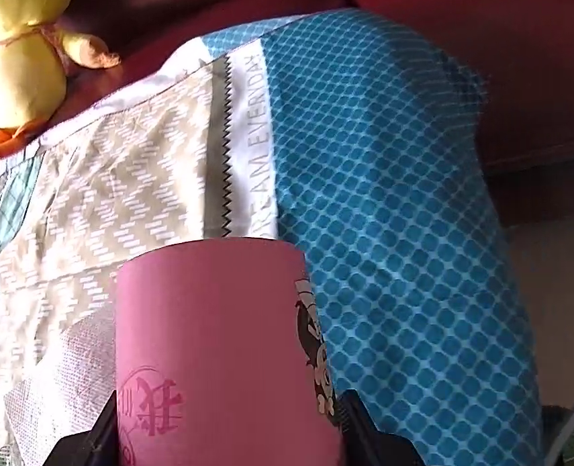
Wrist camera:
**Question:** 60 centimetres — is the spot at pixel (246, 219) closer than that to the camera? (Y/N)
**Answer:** Y

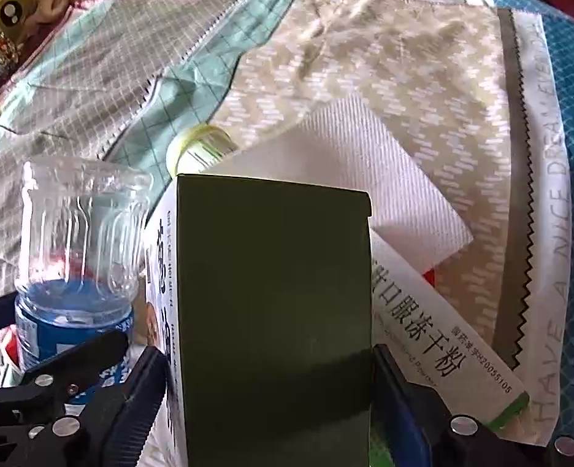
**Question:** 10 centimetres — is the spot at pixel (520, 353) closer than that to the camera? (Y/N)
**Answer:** N

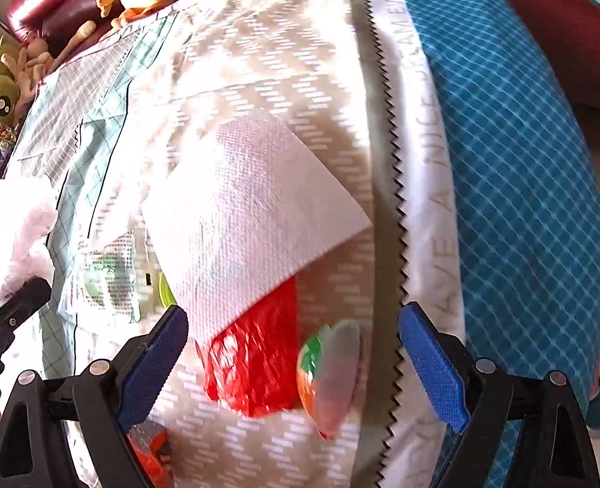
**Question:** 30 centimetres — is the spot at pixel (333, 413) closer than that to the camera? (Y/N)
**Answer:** Y

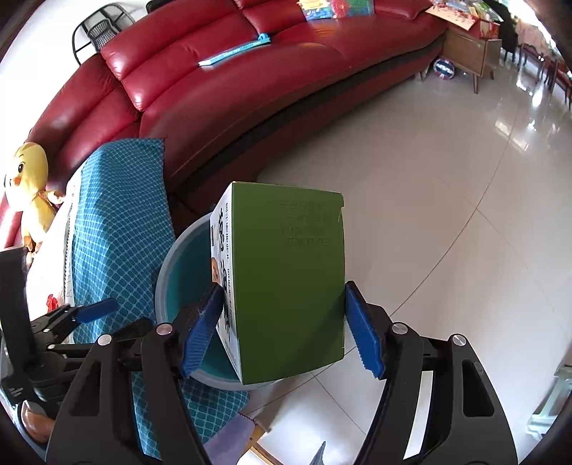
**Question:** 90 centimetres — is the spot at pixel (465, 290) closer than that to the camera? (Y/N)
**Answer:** Y

